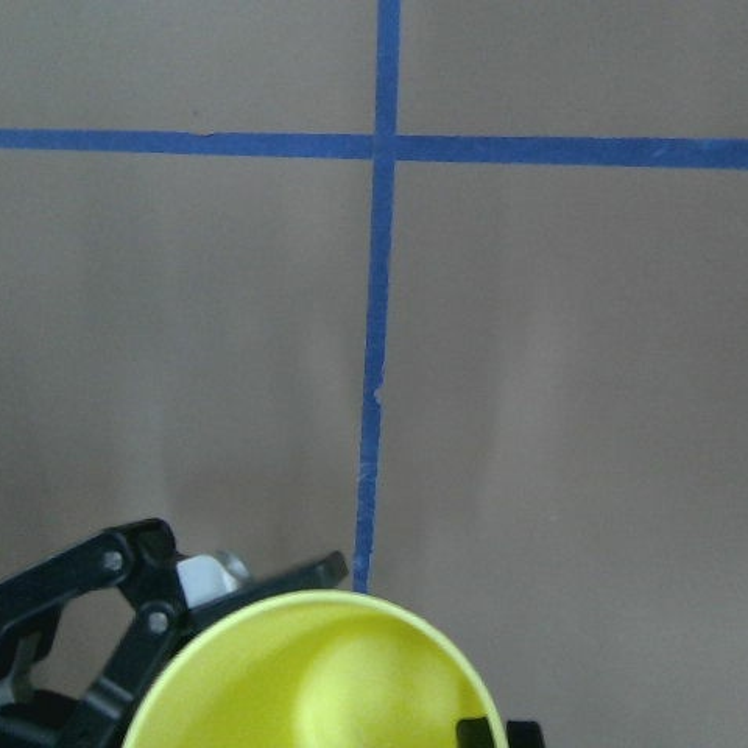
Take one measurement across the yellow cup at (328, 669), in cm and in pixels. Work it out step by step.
Actual size ≈ 6.9 cm
Opposite edges: (165, 669), (472, 669)
Size in pixels = 472 − 165 = 307 px
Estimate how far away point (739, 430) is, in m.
0.259
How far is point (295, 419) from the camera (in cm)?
33.7
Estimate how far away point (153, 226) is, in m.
0.352
